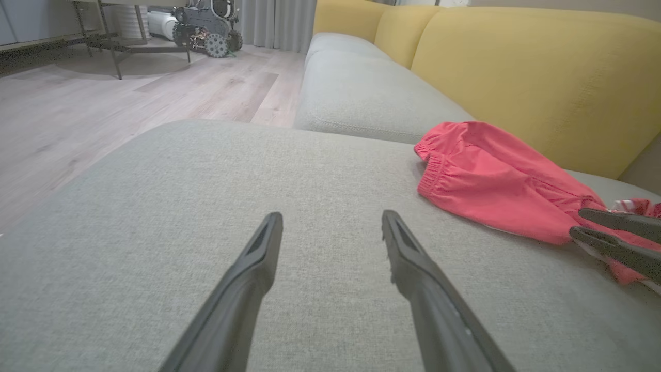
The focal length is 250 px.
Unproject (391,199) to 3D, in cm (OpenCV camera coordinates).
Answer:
(7.1, 0.3, 29.4)

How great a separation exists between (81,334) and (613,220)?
0.43 meters

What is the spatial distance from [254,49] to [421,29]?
88.54 inches

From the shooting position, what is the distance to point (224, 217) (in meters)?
0.24

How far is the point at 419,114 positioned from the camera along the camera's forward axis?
2.211ft

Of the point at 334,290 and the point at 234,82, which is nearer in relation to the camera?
the point at 334,290

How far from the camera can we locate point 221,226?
22.9 cm

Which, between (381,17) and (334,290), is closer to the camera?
(334,290)

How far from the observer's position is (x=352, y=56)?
1272 mm

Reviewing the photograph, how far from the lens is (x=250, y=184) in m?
0.28

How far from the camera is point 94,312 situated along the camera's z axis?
6.33 inches

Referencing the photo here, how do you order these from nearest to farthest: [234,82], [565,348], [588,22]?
1. [565,348]
2. [588,22]
3. [234,82]

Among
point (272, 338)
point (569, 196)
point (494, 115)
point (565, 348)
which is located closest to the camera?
point (272, 338)

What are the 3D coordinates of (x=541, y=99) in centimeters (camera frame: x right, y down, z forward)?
(53.7, -25.0, 62.4)

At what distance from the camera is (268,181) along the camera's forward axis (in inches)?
11.53

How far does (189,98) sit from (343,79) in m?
1.08

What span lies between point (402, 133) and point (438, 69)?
0.77 m

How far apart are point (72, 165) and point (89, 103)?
2.029 feet

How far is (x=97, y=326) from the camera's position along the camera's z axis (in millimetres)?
155

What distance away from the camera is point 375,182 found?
319mm

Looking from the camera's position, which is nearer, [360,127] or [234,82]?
[360,127]

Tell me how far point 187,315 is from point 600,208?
401 mm

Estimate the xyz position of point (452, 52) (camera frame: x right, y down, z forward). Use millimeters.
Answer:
(520, -623, 1065)
